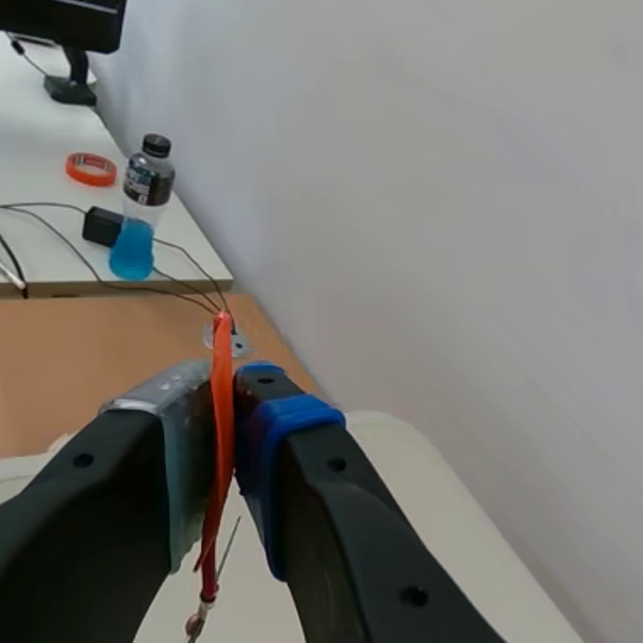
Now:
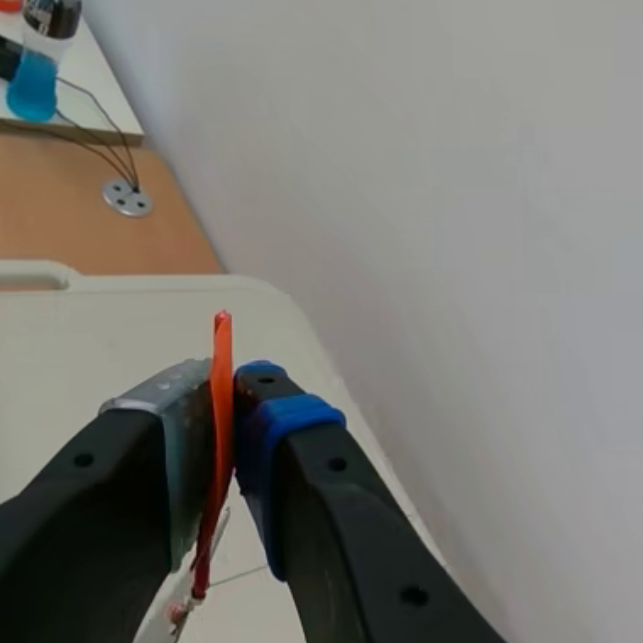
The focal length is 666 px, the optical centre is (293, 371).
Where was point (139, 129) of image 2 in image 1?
[228, 274]
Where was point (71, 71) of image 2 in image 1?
[164, 232]
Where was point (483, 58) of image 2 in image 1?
[574, 175]
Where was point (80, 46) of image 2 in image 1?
[171, 209]
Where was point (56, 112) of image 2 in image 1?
[153, 269]
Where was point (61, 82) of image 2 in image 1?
[157, 242]
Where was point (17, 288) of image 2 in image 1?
hidden
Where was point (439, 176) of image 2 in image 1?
[544, 290]
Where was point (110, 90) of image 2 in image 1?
[199, 243]
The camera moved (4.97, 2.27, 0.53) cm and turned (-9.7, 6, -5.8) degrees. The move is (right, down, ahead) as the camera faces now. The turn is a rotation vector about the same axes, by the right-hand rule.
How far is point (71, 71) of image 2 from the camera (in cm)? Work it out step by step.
In image 1: (164, 232)
Lens distortion: small
Without the rotation = (164, 232) rotated by (9.7, -6, 5.8) degrees = (103, 86)
Disparity in x = 103 − 71 = 32 px
Pixels from centre = 103 − 293 = -190 px
Depth = (focal length × move right − pixels from centre × move ahead) / disparity = (666 × 4.97 − (-190) × 0.53) / 32 = (3310.02 − (-100.7)) / 32 = 3410.72 / 32 = 106.6 cm
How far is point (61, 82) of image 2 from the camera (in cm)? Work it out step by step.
In image 1: (157, 242)
Lens distortion: small
Without the rotation = (157, 242) rotated by (9.7, -6, 5.8) degrees = (94, 96)
Disparity in x = 94 − 61 = 33 px
Pixels from centre = 94 − 293 = -199 px
Depth = (focal length × move right − pixels from centre × move ahead) / disparity = (666 × 4.97 − (-199) × 0.53) / 33 = (3310.02 − (-105.47)) / 33 = 3415.49 / 33 = 103.5 cm
